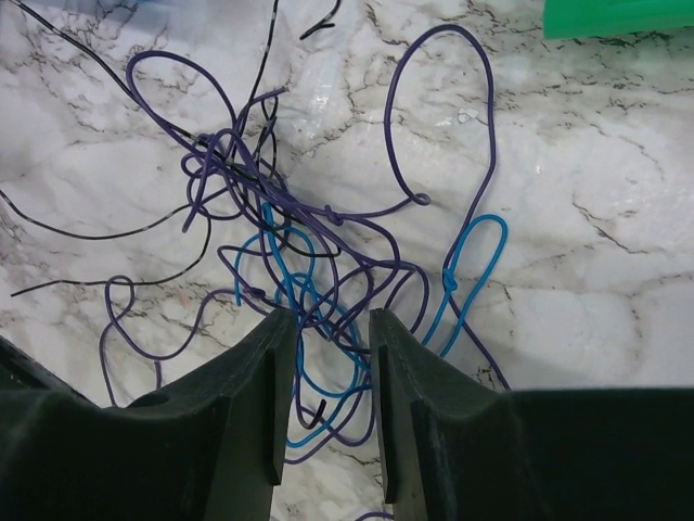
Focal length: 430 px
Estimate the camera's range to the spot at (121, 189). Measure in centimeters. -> Approximately 23.1 centimeters.
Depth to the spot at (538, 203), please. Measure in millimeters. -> Roughly 154 millimeters from the viewpoint.
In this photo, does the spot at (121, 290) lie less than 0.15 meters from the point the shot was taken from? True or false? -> false
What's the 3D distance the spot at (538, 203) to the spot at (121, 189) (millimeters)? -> About 209 millimeters apart.
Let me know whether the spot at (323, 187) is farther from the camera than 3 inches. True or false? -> true
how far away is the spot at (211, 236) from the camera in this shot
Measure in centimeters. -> Around 21.1 centimeters.
